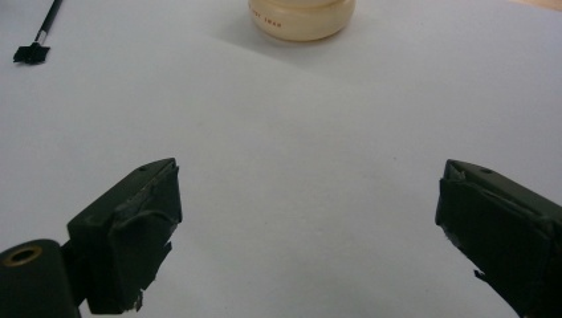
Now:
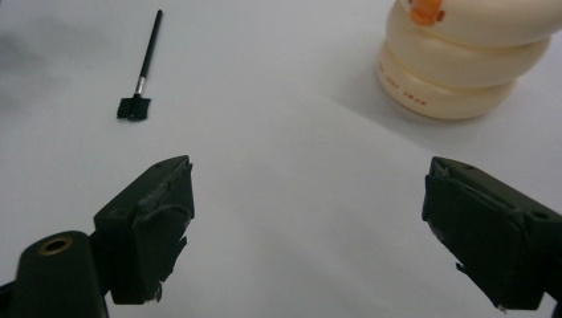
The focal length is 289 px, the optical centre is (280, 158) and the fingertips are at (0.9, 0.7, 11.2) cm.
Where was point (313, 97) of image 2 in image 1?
[197, 36]
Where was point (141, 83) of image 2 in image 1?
[41, 35]
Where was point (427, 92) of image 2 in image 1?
[290, 18]
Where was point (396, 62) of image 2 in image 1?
out of view
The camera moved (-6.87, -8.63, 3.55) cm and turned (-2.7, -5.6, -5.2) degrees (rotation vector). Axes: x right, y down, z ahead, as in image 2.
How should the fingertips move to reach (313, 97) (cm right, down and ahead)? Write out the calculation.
Same point in image 1: (197, 36)
Lens distortion: small
With the camera's turn undone = (197, 36) rotated by (2.7, 5.6, 5.2) degrees = (237, 17)
Parallax in y = 17 - 97 = -80 px
Pixels from centre = 17 - 158 = -141 px
Depth = (focal length × move down - pixels from centre × move ahead) / parallax = (289 × (-8.63) - (-141) × 3.55) / (-80) = (-2494.07 - (-500.55)) / (-80) = -1993.52 / (-80) = 24.9 cm
Right of the camera = (x - centre x) × depth / focal length = (313 - 280) × 24.9 / 289 = 2.8 cm
Down from the camera = (y - centre y) × depth / focal length = (97 - 158) × 24.9 / 289 = -5.3 cm
Offset = (right, down, depth) - fingertips = (2.8, -5.3, 24.9) - (0.9, 0.7, 11.2) = (1.9, -6.0, 13.7) cm
Between the fingers? no
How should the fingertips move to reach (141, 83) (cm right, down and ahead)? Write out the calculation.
Same point in image 1: (41, 35)
Lens distortion: small
With the camera's turn undone = (41, 35) rotated by (2.7, 5.6, 5.2) degrees = (92, 9)
Parallax in y = 9 - 83 = -74 px
Pixels from centre = 9 - 158 = -149 px
Depth = (focal length × move down - pixels from centre × move ahead) / parallax = (289 × (-8.63) - (-149) × 3.55) / (-74) = (-2494.07 - (-528.95)) / (-74) = -1965.12 / (-74) = 26.6 cm
Right of the camera = (x - centre x) × depth / focal length = (141 - 280) × 26.6 / 289 = -12.8 cm
Down from the camera = (y - centre y) × depth / focal length = (83 - 158) × 26.6 / 289 = -6.9 cm
Offset = (right, down, depth) - fingertips = (-12.8, -6.9, 26.6) - (0.9, 0.7, 11.2) = (-13.7, -7.6, 15.4) cm
Between the fingers? no
